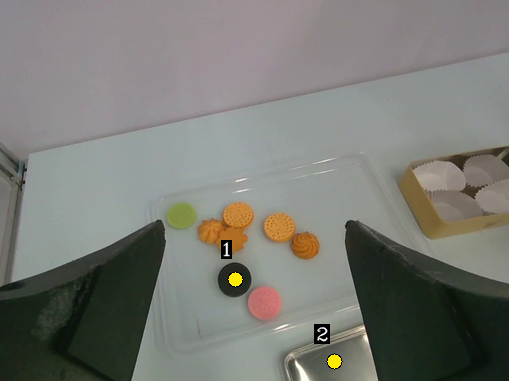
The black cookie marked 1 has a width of 4.4 centimeters.
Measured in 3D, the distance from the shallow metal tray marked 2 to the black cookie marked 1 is 16.0 centimeters.
